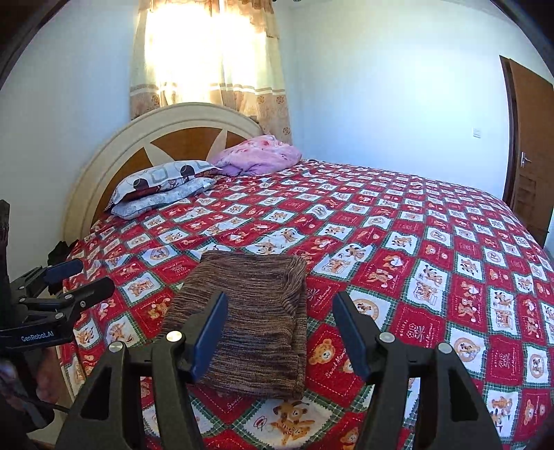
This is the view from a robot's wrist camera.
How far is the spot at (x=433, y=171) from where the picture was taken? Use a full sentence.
Relative to the camera, the spot at (x=433, y=171) sits at a depth of 1.692 m.
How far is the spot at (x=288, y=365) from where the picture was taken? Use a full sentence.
Relative to the camera, the spot at (x=288, y=365) sits at a depth of 0.203 m.
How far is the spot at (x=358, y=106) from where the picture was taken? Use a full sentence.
Relative to the camera, the spot at (x=358, y=106) sits at a depth of 1.865 m.
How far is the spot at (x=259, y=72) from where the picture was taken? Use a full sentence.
Relative to the camera, the spot at (x=259, y=72) sits at a depth of 1.518 m.
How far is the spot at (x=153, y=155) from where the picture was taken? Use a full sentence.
Relative to the camera, the spot at (x=153, y=155) sits at a depth of 1.050 m.
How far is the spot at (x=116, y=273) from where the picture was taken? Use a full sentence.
Relative to the camera, the spot at (x=116, y=273) sits at a depth of 0.407 m.
